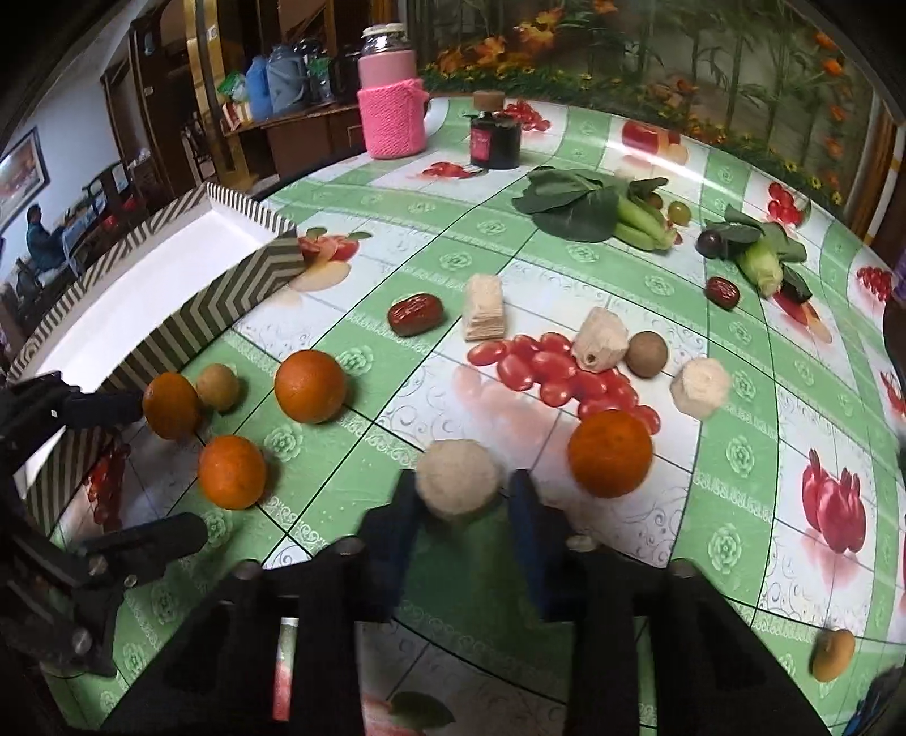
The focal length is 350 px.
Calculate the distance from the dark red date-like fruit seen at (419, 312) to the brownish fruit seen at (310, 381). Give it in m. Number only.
0.065
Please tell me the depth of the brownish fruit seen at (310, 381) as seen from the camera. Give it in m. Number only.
0.127
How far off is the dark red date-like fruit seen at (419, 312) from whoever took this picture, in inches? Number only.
6.5
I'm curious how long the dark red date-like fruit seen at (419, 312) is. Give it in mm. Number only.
28
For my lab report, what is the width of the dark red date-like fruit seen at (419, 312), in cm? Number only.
1.9
